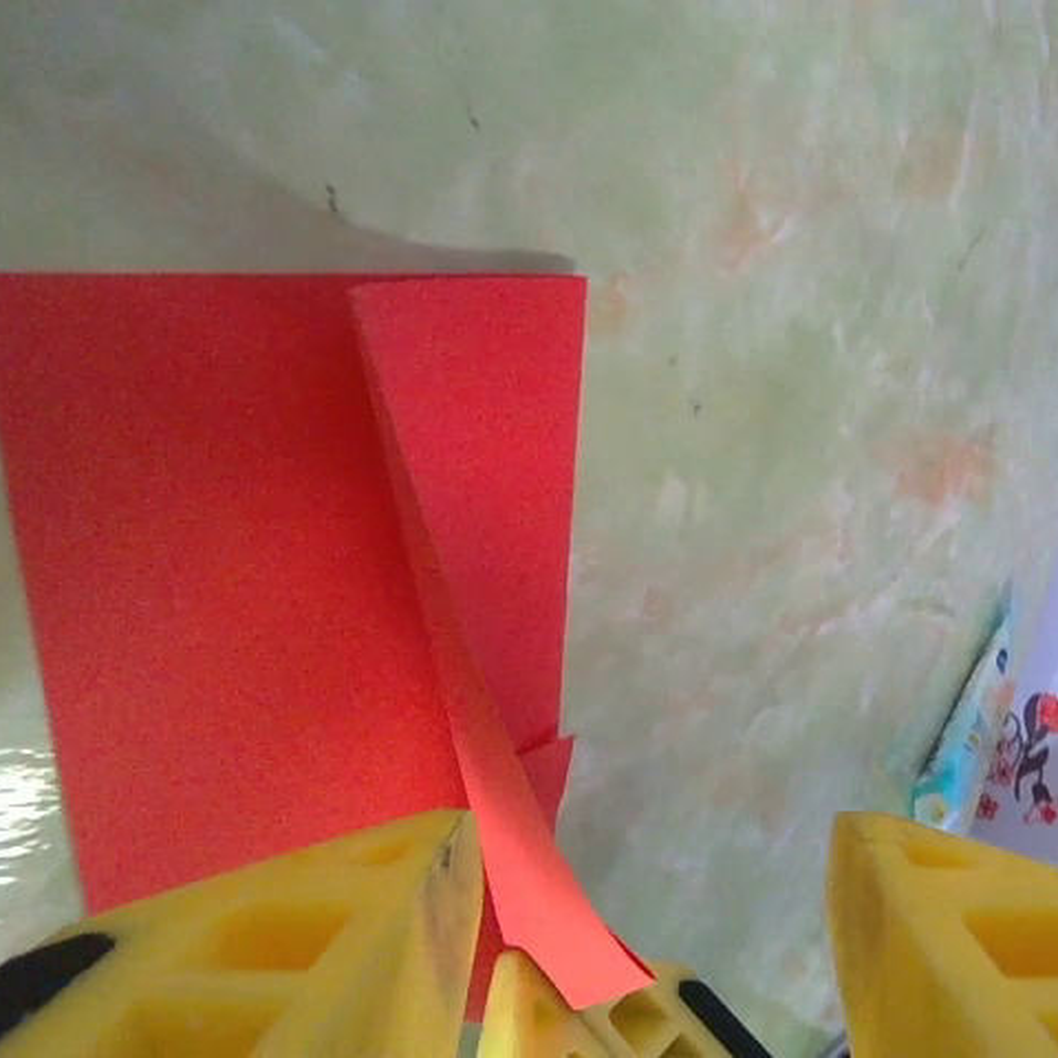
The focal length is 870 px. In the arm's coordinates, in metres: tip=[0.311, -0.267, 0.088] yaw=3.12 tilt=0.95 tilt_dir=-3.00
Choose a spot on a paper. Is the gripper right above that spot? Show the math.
Paper: pixel (234, 649)
Where the gripper would land: (280, 612)
Offset right in the picture ≈ -0.008 m
Offset up in the picture ≈ -0.003 m
Picture right, in the arm's axes = (cos(yaw), sin(yaw)) = (cos(3.12), sin(3.12)) = (-1.000, 0.022)
Picture up, in the arm's axes = (-sin(yaw), cos(yaw)) = (-0.022, -1.000)
Move = offset right × picture right + offset up × picture up = -0.008 × (-1.000, 0.022) + (-0.003) × (-0.022, -1.000) = (0.008, 0.003) m
Target = tip + move = (0.311, -0.267) + (0.008, 0.003) = (0.319, -0.264) m
Length of the move = √(0.008² + 0.003²) = 0.009 m
Lined up (within 0.02 m)? 0.009 < 0.02, so yes
